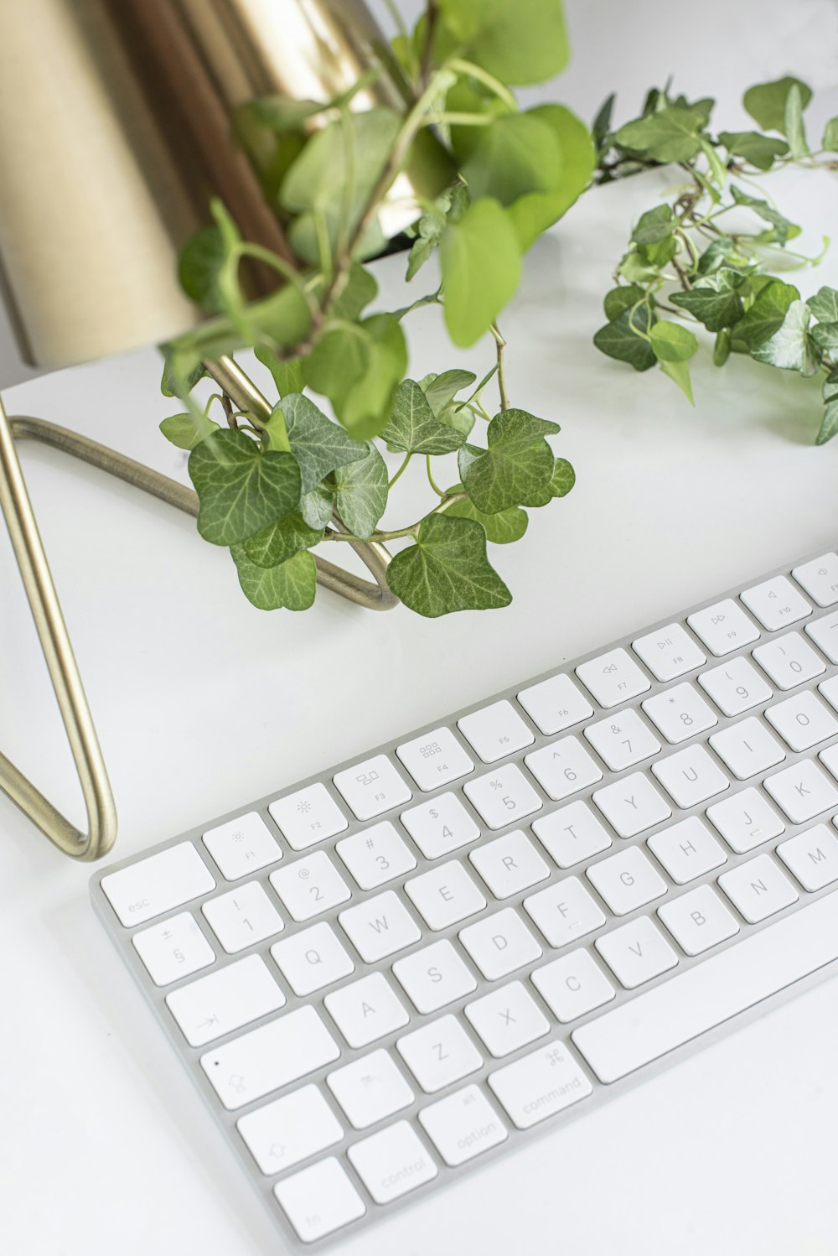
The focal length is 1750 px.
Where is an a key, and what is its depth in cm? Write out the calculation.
Location: (225, 1000)
Edge pixels: (176, 1020), (274, 980)
Size in pixels = sqrt((274 - 176)**2 + (1020 - 980)**2) = 106 px
Actual size ~ 2.5 cm
Depth = focal length * actual size / size in pixels = 1750 * 2.5 / 106 = 41.3 cm
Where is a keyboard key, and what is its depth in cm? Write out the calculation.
Location: (269, 1058)
Edge pixels: (212, 1084), (328, 1030)
Size in pixels = sqrt((328 - 212)**2 + (1084 - 1030)**2) = 128 px
Actual size ~ 3.0 cm
Depth = focal length * actual size / size in pixels = 1750 * 3.0 / 128 = 41.0 cm
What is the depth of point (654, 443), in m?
0.551
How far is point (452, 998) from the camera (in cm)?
42.0
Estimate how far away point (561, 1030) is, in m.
0.418
